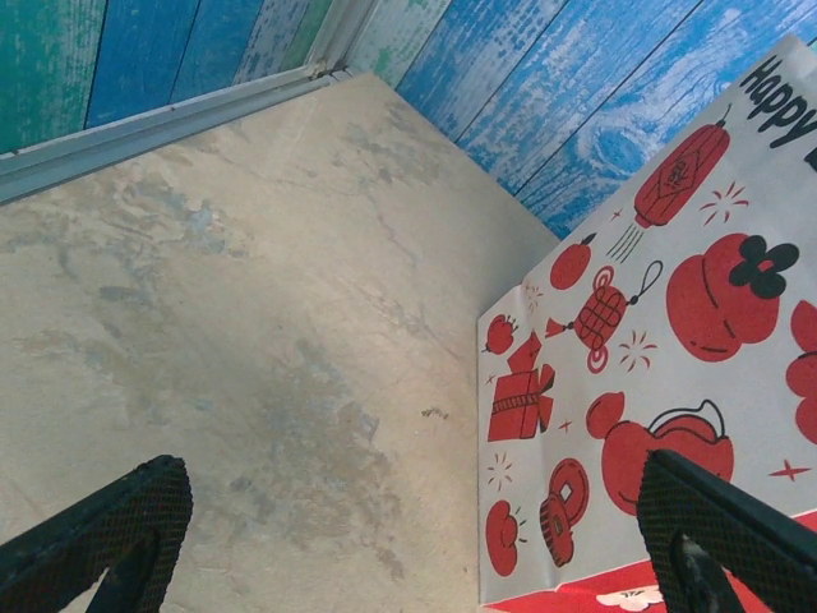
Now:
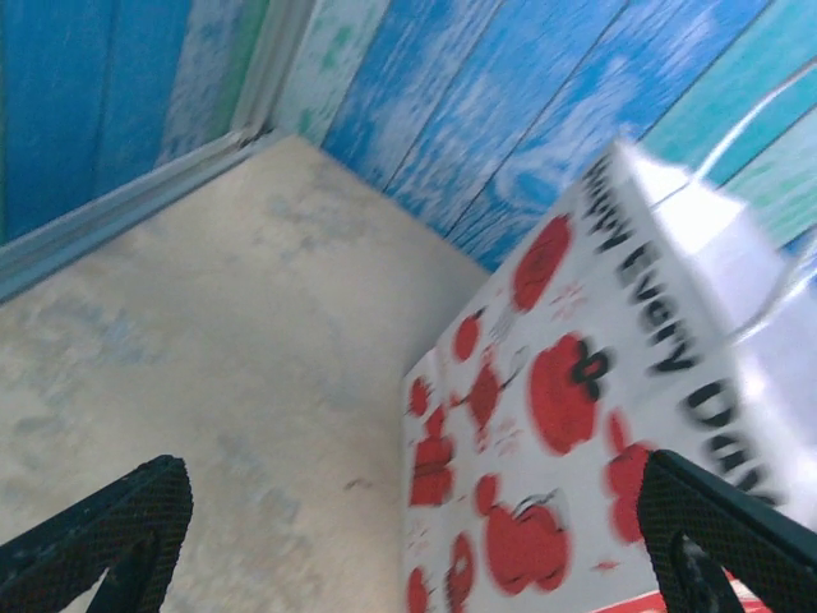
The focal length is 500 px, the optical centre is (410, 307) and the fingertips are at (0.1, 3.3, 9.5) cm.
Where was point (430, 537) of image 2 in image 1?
[519, 468]
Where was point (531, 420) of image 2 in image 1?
[673, 331]
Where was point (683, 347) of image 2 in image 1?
out of view
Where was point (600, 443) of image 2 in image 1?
[779, 342]
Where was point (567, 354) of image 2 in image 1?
[727, 256]
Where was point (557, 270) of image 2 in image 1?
[708, 176]
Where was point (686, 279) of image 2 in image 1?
out of view
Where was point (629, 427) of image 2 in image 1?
out of view
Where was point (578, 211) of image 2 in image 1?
[740, 113]
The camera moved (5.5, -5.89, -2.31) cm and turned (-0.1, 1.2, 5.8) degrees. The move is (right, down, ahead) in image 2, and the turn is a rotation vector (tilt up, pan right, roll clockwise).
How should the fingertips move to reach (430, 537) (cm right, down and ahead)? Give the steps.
In image 1: (519, 468)
Lens distortion: small
Without the rotation = (519, 468) rotated by (0.1, -1.2, -5.8) degrees = (524, 455)
Disparity in x = 524 − 430 = 94 px
Pixels from centre = 524 − 410 = 114 px
Depth = (focal length × move right − pixels from centre × move ahead) / disparity = (500 × 5.5 − 114 × (-2.31)) / 94 = (2750 − (-263.34)) / 94 = 3013.34 / 94 = 32.1 cm
Right of the camera = (x − centre x) × depth / focal length = (430 − 410) × 32.1 / 500 = 1.3 cm
Down from the camera = (y − centre y) × depth / focal length = (537 − 307) × 32.1 / 500 = 14.8 cm
Offset = (right, down, depth) − fingertips = (1.3, 14.8, 32.1) − (0.1, 3.3, 9.5) = (1.2, 11.5, 22.6) cm
Would the fingertips close on that exact spot? no
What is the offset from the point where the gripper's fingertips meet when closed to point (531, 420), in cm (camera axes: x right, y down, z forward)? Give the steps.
In image 1: (673, 331)
Lens distortion: small
Without the rotation = (673, 331) rotated by (0.1, -1.2, -5.8) degrees = (661, 304)
Disparity in x = 661 − 531 = 130 px
Pixels from centre = 661 − 410 = 251 px
Depth = (focal length × move right − pixels from centre × move ahead) / disparity = (500 × 5.5 − 251 × (-2.31)) / 130 = (2750 − (-579.81)) / 130 = 3329.81 / 130 = 25.6 cm
Right of the camera = (x − centre x) × depth / focal length = (531 − 410) × 25.6 / 500 = 6.2 cm
Down from the camera = (y − centre y) × depth / focal length = (420 − 307) × 25.6 / 500 = 5.8 cm
Offset = (right, down, depth) − fingertips = (6.2, 5.8, 25.6) − (0.1, 3.3, 9.5) = (6.1, 2.5, 16.1) cm
Would the fingertips close on that exact spot? no
